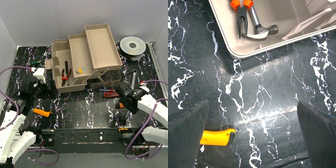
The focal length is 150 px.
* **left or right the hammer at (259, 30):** Right
